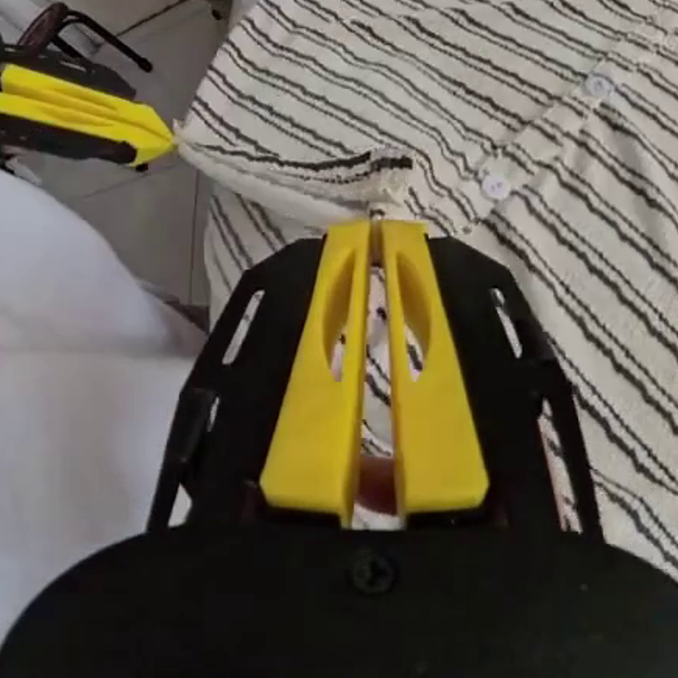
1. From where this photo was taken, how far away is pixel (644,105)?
Looks like 27.6 cm.
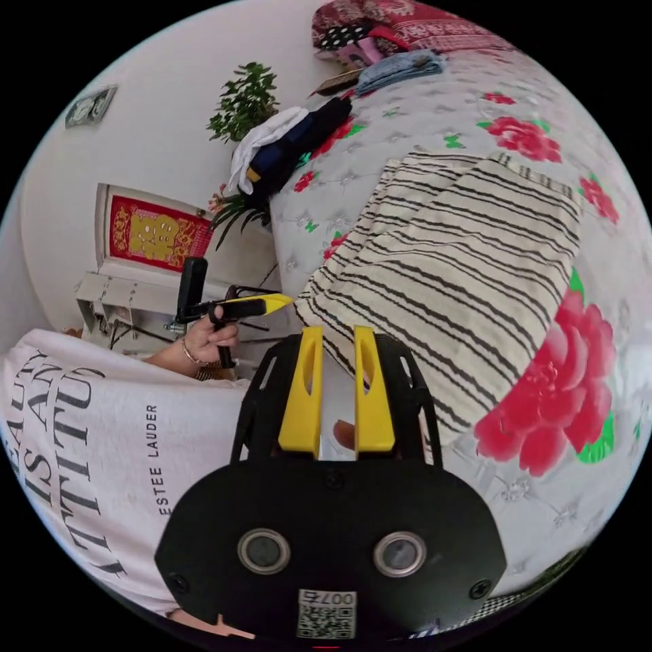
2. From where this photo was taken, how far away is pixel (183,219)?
Looks like 149.9 cm.
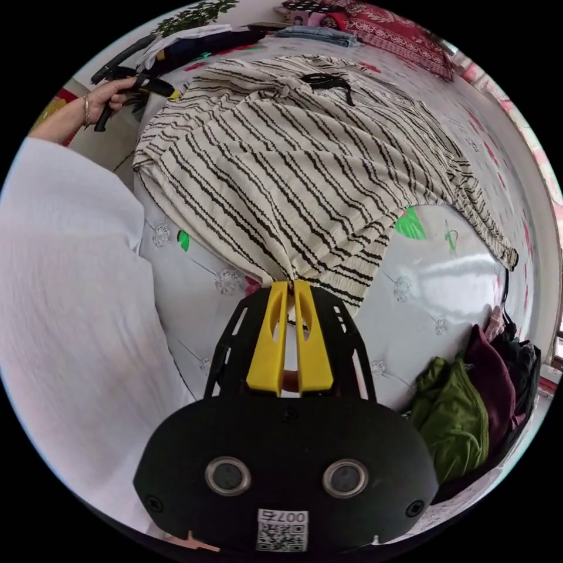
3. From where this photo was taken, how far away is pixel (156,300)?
Looks like 24.0 cm.
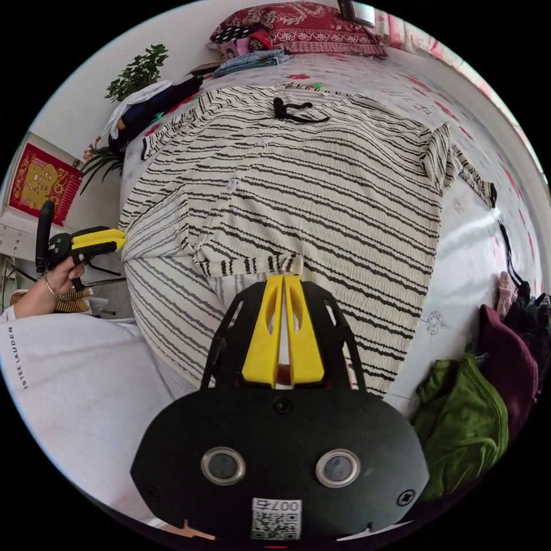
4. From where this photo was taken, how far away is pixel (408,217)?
Looks like 21.3 cm.
